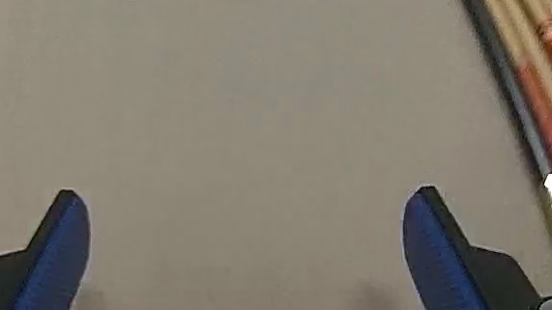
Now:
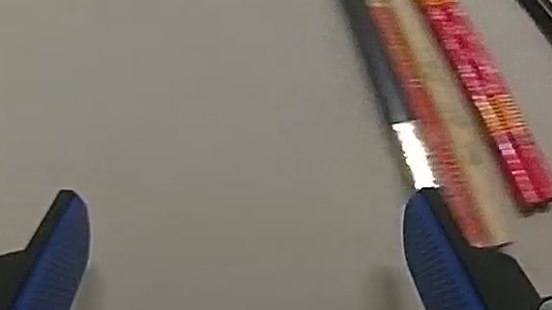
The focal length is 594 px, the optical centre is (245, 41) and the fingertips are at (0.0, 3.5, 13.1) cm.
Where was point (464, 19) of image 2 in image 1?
out of view
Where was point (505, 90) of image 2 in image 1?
out of view
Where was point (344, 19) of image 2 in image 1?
[486, 76]
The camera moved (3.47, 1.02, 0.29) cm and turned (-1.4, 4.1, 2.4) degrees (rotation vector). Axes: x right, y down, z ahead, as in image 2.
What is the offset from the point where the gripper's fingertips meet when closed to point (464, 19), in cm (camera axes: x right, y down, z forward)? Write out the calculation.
In image 1: out of view, so can't triangulate
Estimated depth ≈ 17.7 cm
Right of the camera ≈ 6.8 cm
Down from the camera ≈ -0.7 cm
Offset = (right, down, depth) - fingertips = (6.8, -0.7, 17.7) - (0.0, 3.5, 13.1) = (6.8, -4.2, 4.6) cm
Would the fingertips close on that exact spot? no
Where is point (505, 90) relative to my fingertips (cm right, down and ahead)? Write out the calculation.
In image 1: out of view, so can't triangulate
Estimated depth ≈ 16.1 cm
Right of the camera ≈ 7.6 cm
Down from the camera ≈ 1.4 cm
Offset = (right, down, depth) - fingertips = (7.6, 1.4, 16.1) - (0.0, 3.5, 13.1) = (7.6, -2.1, 3.0) cm
Would the fingertips close on that exact spot? no
